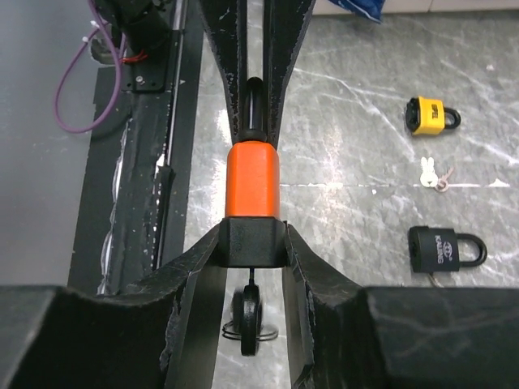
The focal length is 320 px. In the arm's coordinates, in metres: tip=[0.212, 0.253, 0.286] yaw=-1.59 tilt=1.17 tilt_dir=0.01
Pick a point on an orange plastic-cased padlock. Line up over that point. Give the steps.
Orange plastic-cased padlock: pixel (253, 182)
Going straight down, the gripper lands at: (254, 232)
Offset right in the image ≈ 0.005 m
Offset up in the image ≈ 0.009 m
Image right, in the arm's axes = (cos(yaw), sin(yaw)) = (cos(-1.59), sin(-1.59)) = (-0.019, -1.000)
Image up, in the arm's axes = (-sin(yaw), cos(yaw)) = (1.000, -0.019)
Move = offset right * image right + offset up * image up = 0.005 * (-0.019, -1.000) + 0.009 * (1.000, -0.019) = (0.009, -0.005) m
Goal = tip + move = (0.212, 0.253) + (0.009, -0.005) = (0.221, 0.248) m
Distance to move = sqrt(0.009^2 + (-0.005)^2) = 0.010 m
Already lined up (within 0.02 m)? 0.010 < 0.02, so yes
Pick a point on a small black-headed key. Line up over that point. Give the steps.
Small black-headed key: pixel (247, 312)
Going straight down, the gripper lands at: (254, 232)
Offset right in the image ≈ 0.004 m
Offset up in the image ≈ -0.033 m
Image right, in the arm's axes = (cos(yaw), sin(yaw)) = (cos(-1.59), sin(-1.59)) = (-0.019, -1.000)
Image up, in the arm's axes = (-sin(yaw), cos(yaw)) = (1.000, -0.019)
Move = offset right * image right + offset up * image up = 0.004 * (-0.019, -1.000) + (-0.033) * (1.000, -0.019) = (-0.033, -0.003) m
Goal = tip + move = (0.212, 0.253) + (-0.033, -0.003) = (0.179, 0.250) m
Distance to move = sqrt((-0.033)^2 + (-0.003)^2) = 0.033 m
Already lined up (within 0.02 m)? 0.033 >= 0.02, so no
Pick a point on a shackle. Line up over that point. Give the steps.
Shackle: pixel (255, 101)
Going straight down, the gripper lands at: (254, 232)
Offset right in the image ≈ 0.005 m
Offset up in the image ≈ 0.043 m
Image right, in the arm's axes = (cos(yaw), sin(yaw)) = (cos(-1.59), sin(-1.59)) = (-0.019, -1.000)
Image up, in the arm's axes = (-sin(yaw), cos(yaw)) = (1.000, -0.019)
Move = offset right * image right + offset up * image up = 0.005 * (-0.019, -1.000) + 0.043 * (1.000, -0.019) = (0.043, -0.006) m
Goal = tip + move = (0.212, 0.253) + (0.043, -0.006) = (0.255, 0.247) m
Distance to move = sqrt(0.043^2 + (-0.006)^2) = 0.043 m
Already lined up (within 0.02 m)? 0.043 >= 0.02, so no
